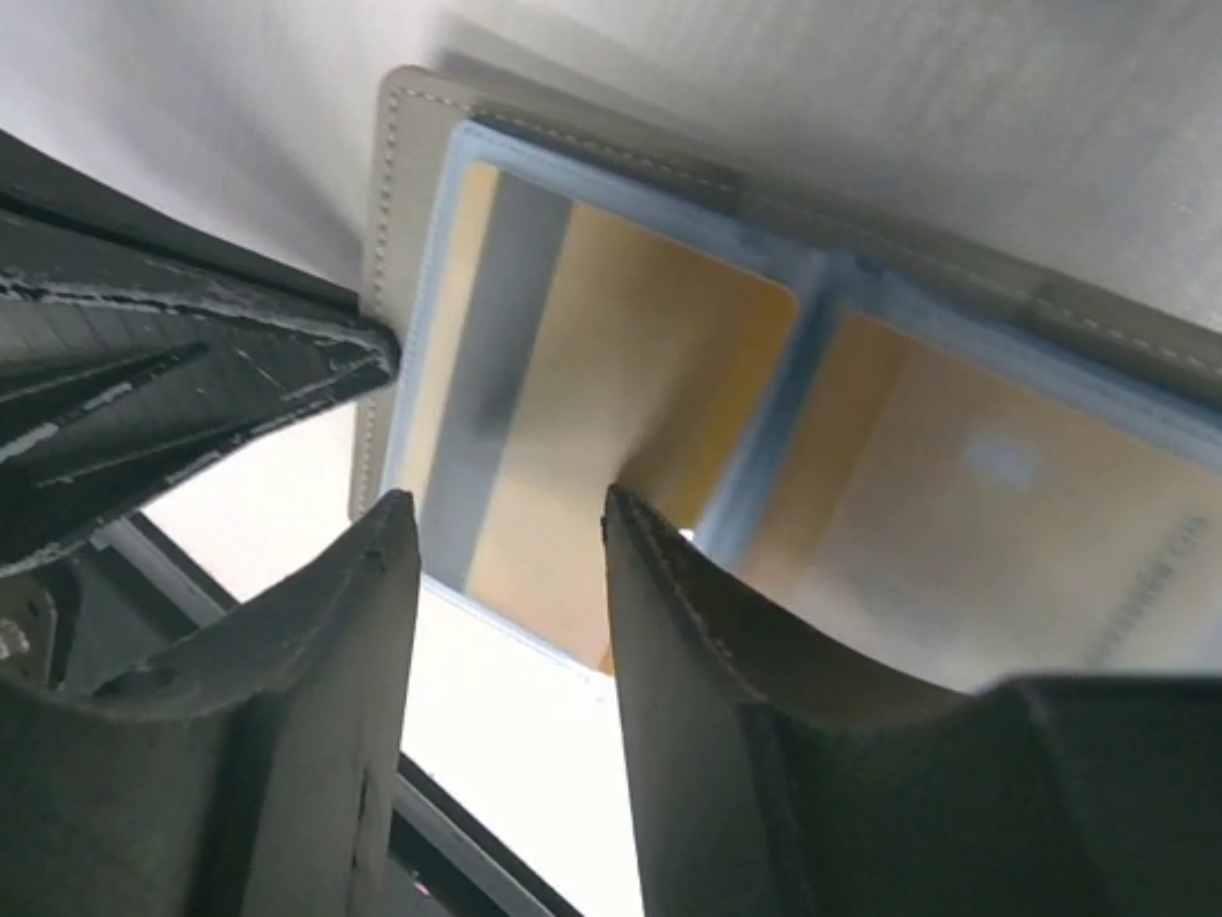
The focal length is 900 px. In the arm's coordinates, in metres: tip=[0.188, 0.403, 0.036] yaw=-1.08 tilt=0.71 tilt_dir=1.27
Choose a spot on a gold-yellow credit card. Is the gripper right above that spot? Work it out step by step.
Gold-yellow credit card: at (622, 377)
Spot straight below the gripper: (544, 474)
Gap right in the picture ≈ 0.014 m
Gap up in the picture ≈ 0.021 m
Picture right, in the arm's axes = (cos(yaw), sin(yaw)) = (cos(-1.08), sin(-1.08)) = (0.471, -0.882)
Picture up, in the arm's axes = (-sin(yaw), cos(yaw)) = (0.882, 0.471)
Move = gap right × picture right + gap up × picture up = 0.014 × (0.471, -0.882) + 0.021 × (0.882, 0.471) = (0.025, -0.002) m
Target = tip + move = (0.188, 0.403) + (0.025, -0.002) = (0.213, 0.401) m
Length of the move = √(0.025² + (-0.002)²) = 0.025 m
Lined up (within 0.02 m)? 0.025 ≥ 0.02, so no
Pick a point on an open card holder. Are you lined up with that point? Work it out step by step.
Open card holder: at (407, 181)
Spot straight below the gripper: (544, 474)
Gap right in the picture ≈ -0.029 m
Gap up in the picture ≈ 0.048 m
Picture right, in the arm's axes = (cos(yaw), sin(yaw)) = (cos(-1.08), sin(-1.08)) = (0.471, -0.882)
Picture up, in the arm's axes = (-sin(yaw), cos(yaw)) = (0.882, 0.471)
Move = gap right × picture right + gap up × picture up = -0.029 × (0.471, -0.882) + 0.048 × (0.882, 0.471) = (0.029, 0.048) m
Target = tip + move = (0.188, 0.403) + (0.029, 0.048) = (0.217, 0.451) m
Length of the move = √(0.029² + 0.048²) = 0.056 m
Lined up (within 0.02 m)? 0.056 ≥ 0.02, so no
